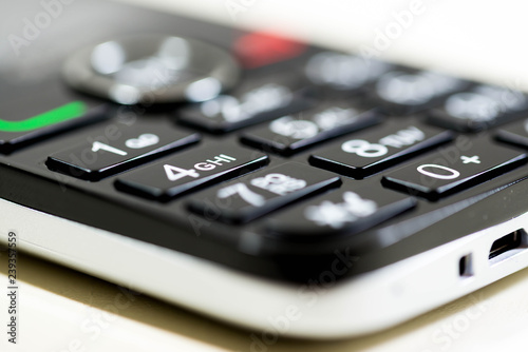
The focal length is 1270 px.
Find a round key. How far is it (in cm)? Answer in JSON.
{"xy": [152, 71], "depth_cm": 13.2}
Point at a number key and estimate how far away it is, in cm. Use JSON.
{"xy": [118, 149], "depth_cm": 10.9}
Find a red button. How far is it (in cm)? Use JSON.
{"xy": [265, 49], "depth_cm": 14.3}
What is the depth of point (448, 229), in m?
0.10
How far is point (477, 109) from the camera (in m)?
0.12
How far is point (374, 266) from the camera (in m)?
0.09
